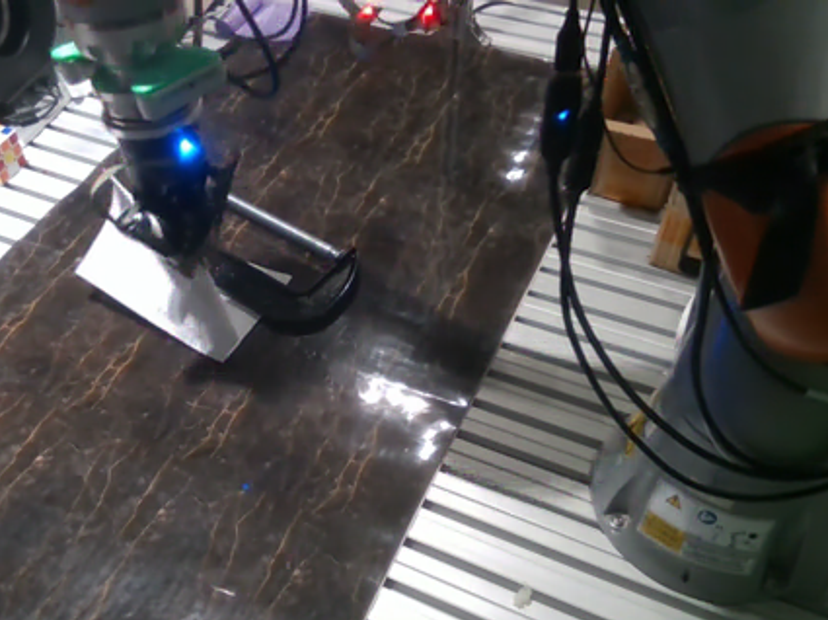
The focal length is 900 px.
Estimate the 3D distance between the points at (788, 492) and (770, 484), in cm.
1.4
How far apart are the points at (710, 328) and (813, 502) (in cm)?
14.3
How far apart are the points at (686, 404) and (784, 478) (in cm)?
8.3
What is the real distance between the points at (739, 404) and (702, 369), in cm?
3.8
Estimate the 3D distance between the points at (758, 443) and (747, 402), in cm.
3.0
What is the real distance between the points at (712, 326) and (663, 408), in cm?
7.3
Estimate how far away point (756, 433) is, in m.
0.639
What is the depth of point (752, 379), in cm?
64.7
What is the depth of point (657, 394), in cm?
71.5
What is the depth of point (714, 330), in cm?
67.2
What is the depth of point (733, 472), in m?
0.652
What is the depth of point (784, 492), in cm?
64.3
